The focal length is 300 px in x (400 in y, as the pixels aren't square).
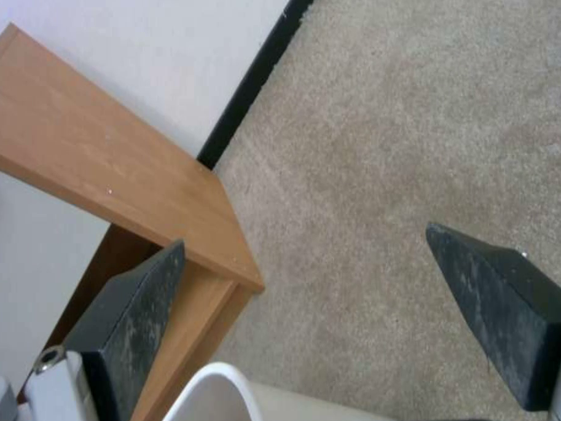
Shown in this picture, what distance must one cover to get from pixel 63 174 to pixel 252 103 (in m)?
0.50

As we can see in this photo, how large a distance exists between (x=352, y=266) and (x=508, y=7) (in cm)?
35.3

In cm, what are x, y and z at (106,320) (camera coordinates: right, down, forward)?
(-4.6, 2.2, 7.9)

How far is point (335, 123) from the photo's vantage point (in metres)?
0.57

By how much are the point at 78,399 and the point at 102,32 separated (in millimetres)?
653

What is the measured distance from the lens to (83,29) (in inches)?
21.93

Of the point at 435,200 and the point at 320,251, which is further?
the point at 320,251

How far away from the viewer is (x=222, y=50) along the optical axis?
68.6cm

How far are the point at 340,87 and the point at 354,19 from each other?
0.12m

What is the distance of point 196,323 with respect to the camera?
0.56 meters

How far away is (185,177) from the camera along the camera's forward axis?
0.61 metres

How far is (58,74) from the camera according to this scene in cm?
49.3

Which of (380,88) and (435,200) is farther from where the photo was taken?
(380,88)

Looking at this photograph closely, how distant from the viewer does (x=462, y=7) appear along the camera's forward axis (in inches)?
18.25

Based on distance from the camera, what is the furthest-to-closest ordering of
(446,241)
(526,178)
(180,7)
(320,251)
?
(180,7), (320,251), (526,178), (446,241)

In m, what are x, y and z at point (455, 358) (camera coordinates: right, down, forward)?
(0.196, 0.124, 0.330)

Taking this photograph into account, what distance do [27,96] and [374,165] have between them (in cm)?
49.6

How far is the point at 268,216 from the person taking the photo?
2.016ft

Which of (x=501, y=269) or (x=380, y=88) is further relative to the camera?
(x=380, y=88)

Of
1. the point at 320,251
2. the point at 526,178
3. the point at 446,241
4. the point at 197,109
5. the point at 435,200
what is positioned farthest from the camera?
the point at 197,109

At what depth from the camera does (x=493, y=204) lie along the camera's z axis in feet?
1.18

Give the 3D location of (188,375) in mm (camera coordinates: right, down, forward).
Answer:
(-183, 247, 600)

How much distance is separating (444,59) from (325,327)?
1.188 ft
